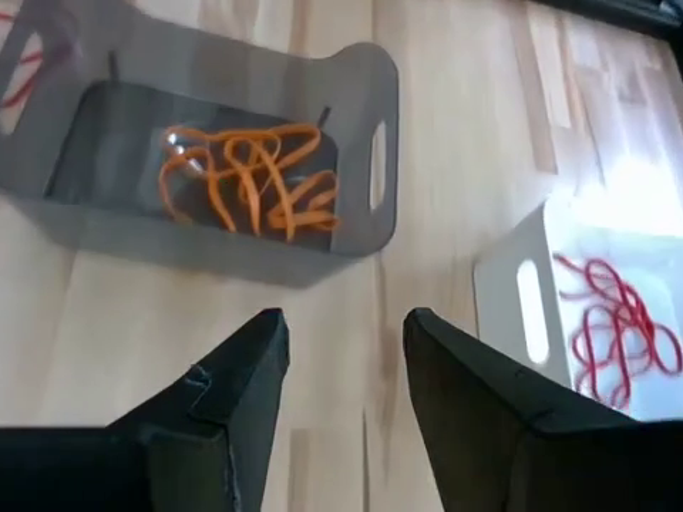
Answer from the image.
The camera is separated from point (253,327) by 3.6 inches.
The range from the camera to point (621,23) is 19.8 inches.
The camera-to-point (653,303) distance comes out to 14.8 inches.
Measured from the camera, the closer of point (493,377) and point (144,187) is point (493,377).
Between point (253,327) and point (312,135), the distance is 10.1 inches.
